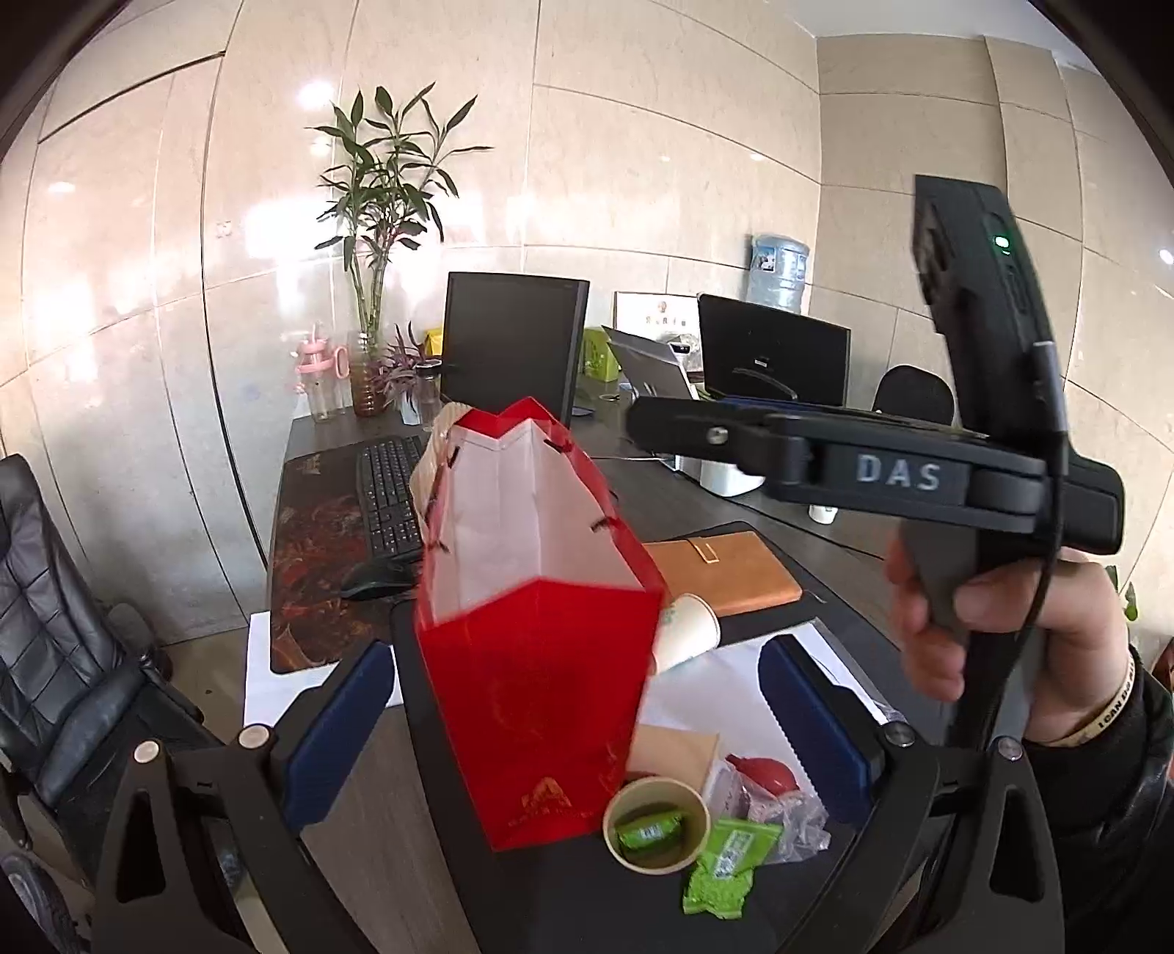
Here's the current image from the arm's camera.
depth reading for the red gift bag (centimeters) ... 17.3
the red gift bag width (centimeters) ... 9.5
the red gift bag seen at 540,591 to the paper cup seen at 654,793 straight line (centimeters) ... 22.1
